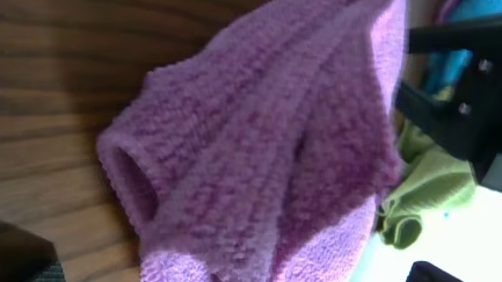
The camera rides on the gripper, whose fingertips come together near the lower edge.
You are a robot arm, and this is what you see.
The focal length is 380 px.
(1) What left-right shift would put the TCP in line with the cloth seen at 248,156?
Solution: right 0.5 centimetres
